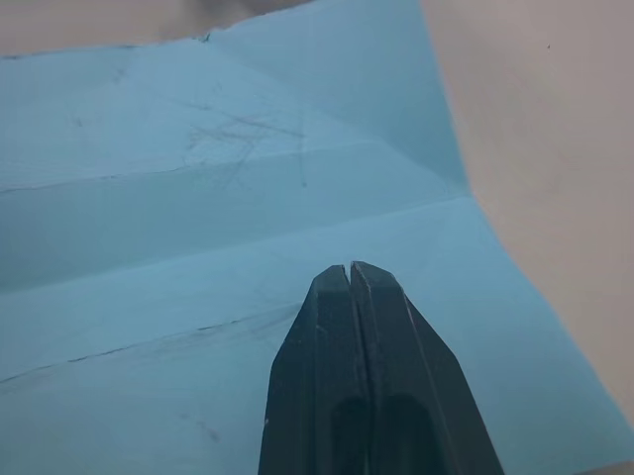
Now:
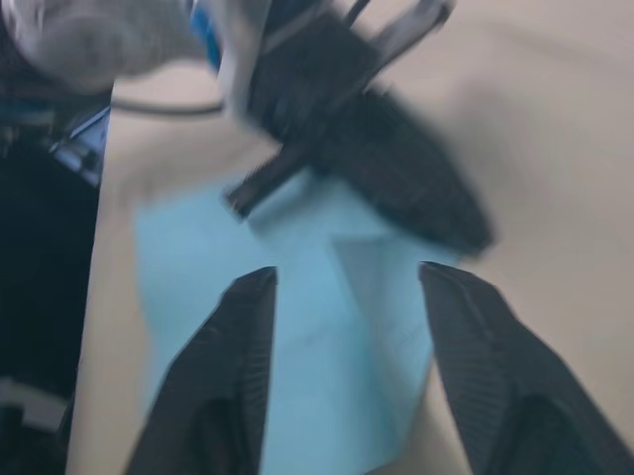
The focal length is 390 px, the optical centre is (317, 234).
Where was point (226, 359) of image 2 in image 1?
on the gripper
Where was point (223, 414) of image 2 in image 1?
on the gripper
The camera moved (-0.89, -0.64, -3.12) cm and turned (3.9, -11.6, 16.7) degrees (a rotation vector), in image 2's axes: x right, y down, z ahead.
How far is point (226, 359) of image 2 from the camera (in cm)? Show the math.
In image 1: it moves with the camera, so can't triangulate
Depth by eye ≈ 6.3 cm
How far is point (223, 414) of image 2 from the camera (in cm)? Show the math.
In image 1: it moves with the camera, so can't triangulate
Depth by eye ≈ 6.0 cm
